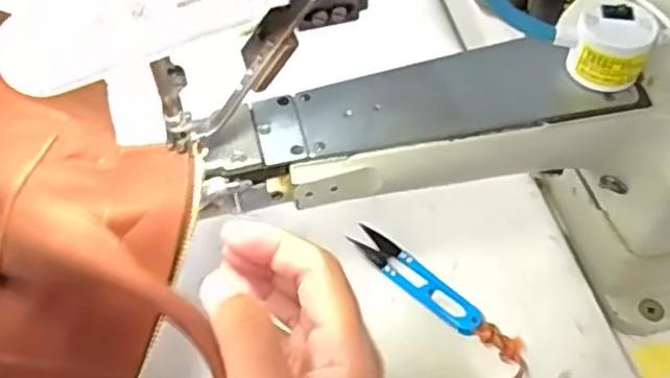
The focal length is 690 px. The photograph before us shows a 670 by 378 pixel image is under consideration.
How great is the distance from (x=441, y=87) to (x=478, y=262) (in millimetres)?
137

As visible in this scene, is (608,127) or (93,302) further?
(608,127)

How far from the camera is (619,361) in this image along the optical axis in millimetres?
398

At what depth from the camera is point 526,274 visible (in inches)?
17.11

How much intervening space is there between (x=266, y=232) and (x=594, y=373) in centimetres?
22.2

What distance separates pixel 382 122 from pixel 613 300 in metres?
0.207

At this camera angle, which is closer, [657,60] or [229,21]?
[229,21]

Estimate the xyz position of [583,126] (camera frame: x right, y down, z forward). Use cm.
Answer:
(12.4, -3.1, 34.4)

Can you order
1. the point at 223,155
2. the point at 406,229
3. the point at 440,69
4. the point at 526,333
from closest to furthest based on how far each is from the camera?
the point at 223,155
the point at 440,69
the point at 526,333
the point at 406,229

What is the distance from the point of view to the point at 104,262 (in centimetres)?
26.6

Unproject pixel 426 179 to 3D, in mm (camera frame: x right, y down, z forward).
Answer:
(47, -5, 352)

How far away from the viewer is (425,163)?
342mm

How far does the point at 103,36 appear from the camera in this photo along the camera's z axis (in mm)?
207

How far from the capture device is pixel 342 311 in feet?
0.919

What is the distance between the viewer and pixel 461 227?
460mm

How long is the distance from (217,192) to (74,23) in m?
0.140

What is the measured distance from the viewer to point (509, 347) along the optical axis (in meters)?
0.400

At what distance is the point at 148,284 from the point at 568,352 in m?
0.255

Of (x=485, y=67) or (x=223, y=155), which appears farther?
(x=485, y=67)

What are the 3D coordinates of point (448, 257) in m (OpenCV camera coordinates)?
(0.074, 0.044, 0.447)

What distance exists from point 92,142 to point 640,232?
29.6 centimetres

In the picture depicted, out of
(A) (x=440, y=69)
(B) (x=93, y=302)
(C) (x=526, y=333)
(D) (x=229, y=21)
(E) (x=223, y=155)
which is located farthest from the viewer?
(C) (x=526, y=333)

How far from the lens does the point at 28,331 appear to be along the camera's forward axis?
0.283 metres
